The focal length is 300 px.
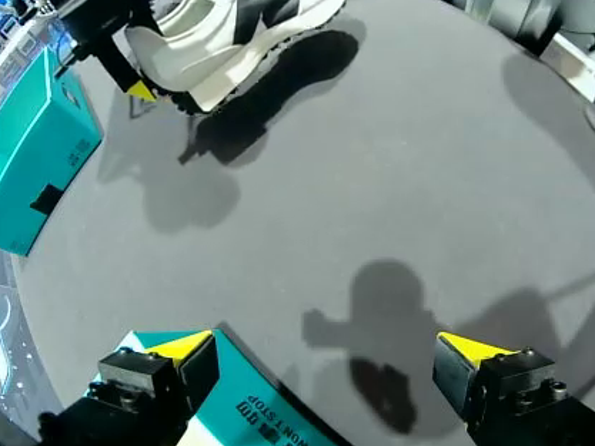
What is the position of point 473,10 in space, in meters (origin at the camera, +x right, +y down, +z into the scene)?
(0.445, -0.587, 0.561)

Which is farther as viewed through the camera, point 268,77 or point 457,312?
point 268,77

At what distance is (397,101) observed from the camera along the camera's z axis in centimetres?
34.5

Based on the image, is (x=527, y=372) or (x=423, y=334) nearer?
(x=527, y=372)

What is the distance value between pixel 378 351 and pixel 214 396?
0.533ft

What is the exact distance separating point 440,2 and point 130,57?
629 millimetres

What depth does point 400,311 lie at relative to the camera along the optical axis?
0.277 metres

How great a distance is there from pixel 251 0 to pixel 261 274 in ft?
0.917

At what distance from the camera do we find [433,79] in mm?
346

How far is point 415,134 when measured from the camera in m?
0.327

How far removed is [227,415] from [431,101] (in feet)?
1.309

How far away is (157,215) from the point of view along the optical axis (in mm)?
369

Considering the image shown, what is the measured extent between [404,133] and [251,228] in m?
0.209

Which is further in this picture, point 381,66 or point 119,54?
point 381,66

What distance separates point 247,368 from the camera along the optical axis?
0.276 metres

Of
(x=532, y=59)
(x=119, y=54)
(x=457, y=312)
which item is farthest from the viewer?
(x=532, y=59)

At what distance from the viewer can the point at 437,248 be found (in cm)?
28.6

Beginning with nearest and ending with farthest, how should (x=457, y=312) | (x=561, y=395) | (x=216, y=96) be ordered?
1. (x=561, y=395)
2. (x=457, y=312)
3. (x=216, y=96)

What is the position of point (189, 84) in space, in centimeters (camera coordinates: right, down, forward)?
(-11.0, -13.4, 26.1)

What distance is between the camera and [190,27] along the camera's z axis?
24.1cm

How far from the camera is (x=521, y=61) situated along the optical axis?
32.8 cm

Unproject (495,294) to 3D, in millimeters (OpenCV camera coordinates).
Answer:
(203, 74, 258)

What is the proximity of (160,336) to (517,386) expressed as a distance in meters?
0.209
